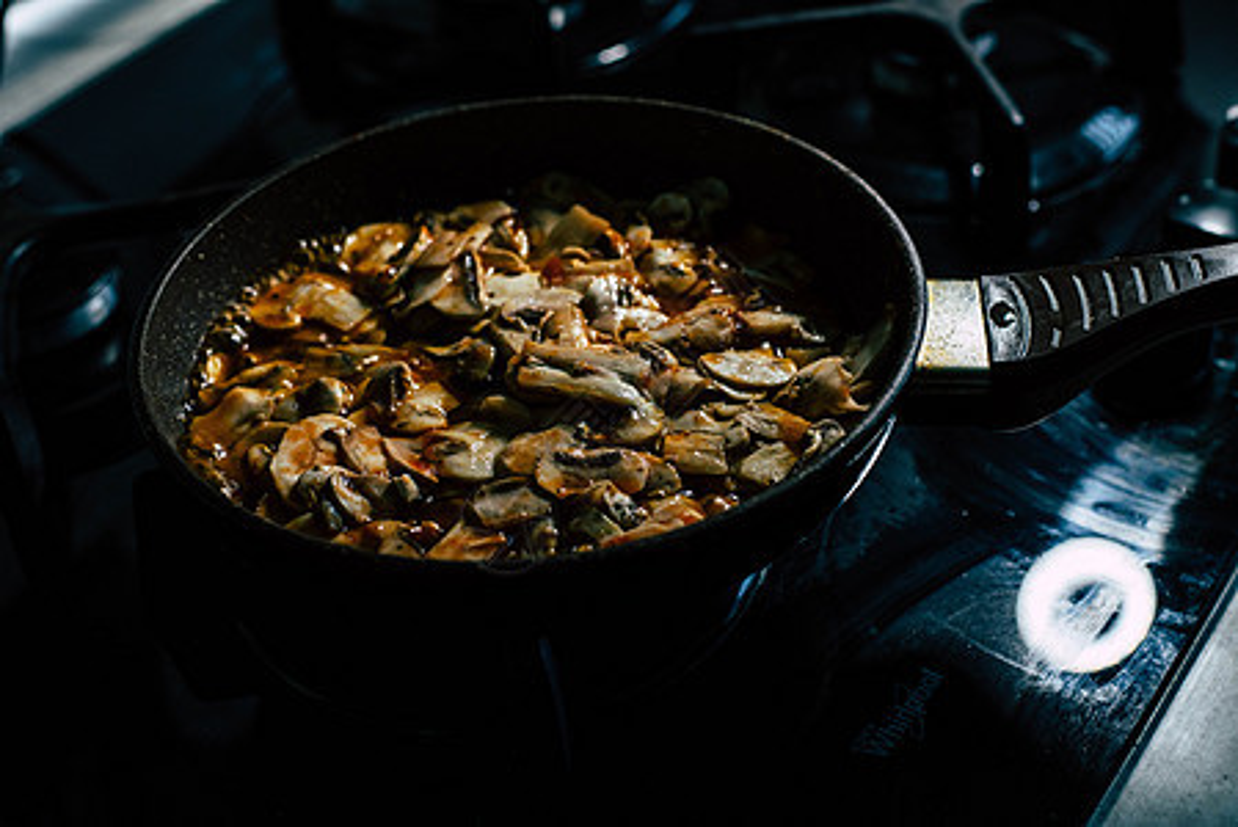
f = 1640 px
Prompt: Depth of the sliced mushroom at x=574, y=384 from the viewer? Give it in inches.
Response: about 21.4 inches

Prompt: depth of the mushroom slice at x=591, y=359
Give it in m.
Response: about 0.554 metres

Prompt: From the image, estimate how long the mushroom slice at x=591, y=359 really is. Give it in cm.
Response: about 4.2 centimetres

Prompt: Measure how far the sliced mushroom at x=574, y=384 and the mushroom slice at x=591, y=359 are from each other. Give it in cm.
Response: about 1.4 centimetres

